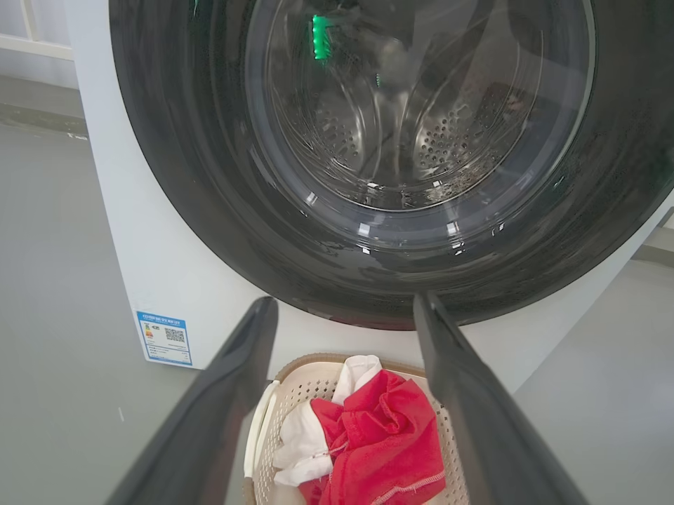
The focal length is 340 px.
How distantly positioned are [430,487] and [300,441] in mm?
179

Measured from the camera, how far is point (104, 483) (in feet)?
1.455

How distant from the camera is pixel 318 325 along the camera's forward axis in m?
0.487

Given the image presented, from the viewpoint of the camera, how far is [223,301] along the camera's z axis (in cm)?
48.3

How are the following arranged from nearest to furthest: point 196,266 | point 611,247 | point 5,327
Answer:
point 611,247, point 196,266, point 5,327

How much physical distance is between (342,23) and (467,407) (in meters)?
0.346

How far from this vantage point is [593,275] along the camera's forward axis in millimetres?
400

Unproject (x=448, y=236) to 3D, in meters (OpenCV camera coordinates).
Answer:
(0.134, -0.018, 0.400)

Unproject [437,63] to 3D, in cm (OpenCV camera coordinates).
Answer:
(9.5, -17.8, 32.0)

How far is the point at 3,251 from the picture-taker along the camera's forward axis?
0.768 m

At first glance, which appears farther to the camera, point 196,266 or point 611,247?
point 196,266

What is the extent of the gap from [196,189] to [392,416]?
1.086 feet

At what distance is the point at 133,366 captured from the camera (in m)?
0.599

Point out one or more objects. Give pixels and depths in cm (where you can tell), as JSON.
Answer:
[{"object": "door", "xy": [400, 288], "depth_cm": 39.3}, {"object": "glass", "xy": [414, 119]}, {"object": "basket", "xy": [302, 383], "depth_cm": 48.8}]

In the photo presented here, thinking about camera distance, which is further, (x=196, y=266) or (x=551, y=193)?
(x=196, y=266)

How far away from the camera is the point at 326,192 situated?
402mm

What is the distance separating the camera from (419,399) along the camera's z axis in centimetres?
42.6

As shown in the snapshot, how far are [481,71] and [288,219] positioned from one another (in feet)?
0.778
